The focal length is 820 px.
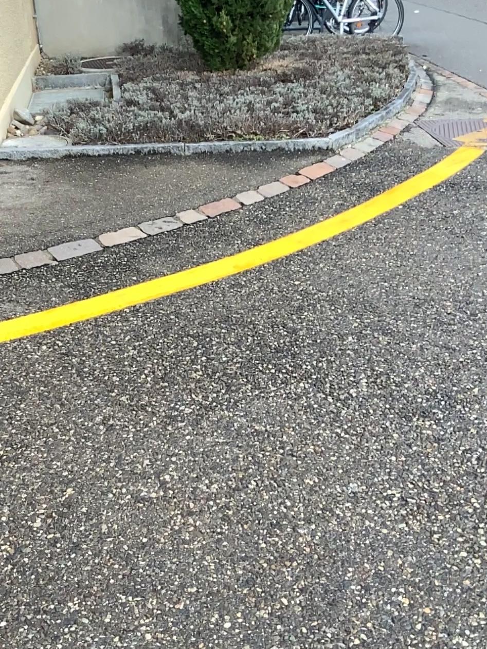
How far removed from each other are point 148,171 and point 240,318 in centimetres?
184

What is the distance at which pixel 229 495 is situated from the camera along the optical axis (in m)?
2.23

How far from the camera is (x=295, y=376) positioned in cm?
279

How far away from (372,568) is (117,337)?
54.6 inches

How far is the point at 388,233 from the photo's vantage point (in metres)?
3.98

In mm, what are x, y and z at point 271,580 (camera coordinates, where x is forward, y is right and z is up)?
(1962, 68, -611)

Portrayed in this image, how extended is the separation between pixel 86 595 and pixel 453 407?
1320 mm

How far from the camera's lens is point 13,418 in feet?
8.30

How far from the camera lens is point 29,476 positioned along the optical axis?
2.28 meters

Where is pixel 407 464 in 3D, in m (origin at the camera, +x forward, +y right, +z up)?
(2.36, 0.47, -0.40)

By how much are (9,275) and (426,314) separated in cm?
175

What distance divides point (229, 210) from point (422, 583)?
2.57 m

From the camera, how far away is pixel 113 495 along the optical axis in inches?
87.4

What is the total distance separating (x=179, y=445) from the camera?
7.97 ft

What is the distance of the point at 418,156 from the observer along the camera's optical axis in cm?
500

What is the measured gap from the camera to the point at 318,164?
483 cm

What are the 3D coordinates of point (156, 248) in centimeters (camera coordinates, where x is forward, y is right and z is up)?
(376, -40, 35)
